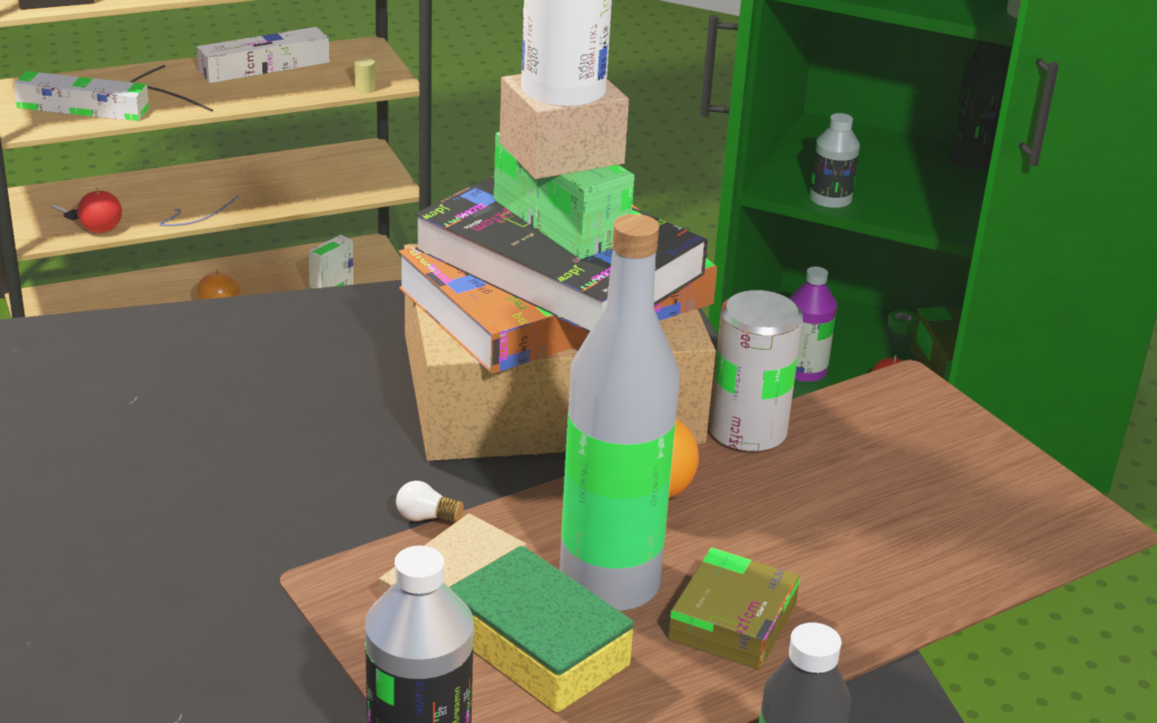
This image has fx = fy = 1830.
Prompt: What's the distance from my viewpoint to the box at x=566, y=201? Round it. Reply in plain English.
Response: Somewhere near 1.4 m.

Prompt: Which is the closer of the two, the bottle at x=621, y=433 or the can at x=755, y=370? Reply in plain English.
Response: The nearer one is the bottle.

Prompt: So how far away from us is the bulb at x=427, y=503 in this picture? Round it. Reply in plain English.
Response: I'd estimate 1.4 m.

Prompt: What is the depth value of the spot at x=983, y=342? Round it. Reply in plain English.
Response: About 2.3 m.

Prompt: Estimate how far from the lens the spot at x=769, y=240 is. Round it. Reply in plain English.
Response: Depth: 2.8 m.

